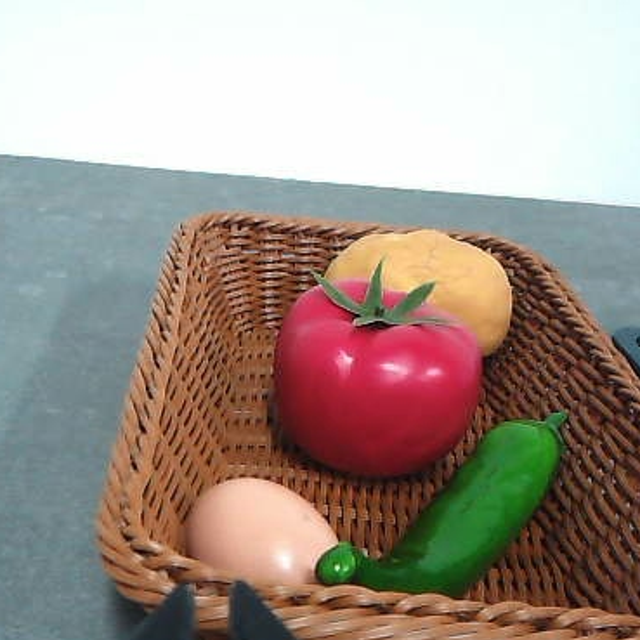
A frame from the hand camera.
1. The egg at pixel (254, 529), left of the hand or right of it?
right
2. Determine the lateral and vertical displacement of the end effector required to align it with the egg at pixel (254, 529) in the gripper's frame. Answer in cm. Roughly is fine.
1 right; 5 down
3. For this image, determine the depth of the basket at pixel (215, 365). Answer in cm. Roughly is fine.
37
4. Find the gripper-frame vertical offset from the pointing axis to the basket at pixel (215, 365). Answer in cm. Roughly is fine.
3 down
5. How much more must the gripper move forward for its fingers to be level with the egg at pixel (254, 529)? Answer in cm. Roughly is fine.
11
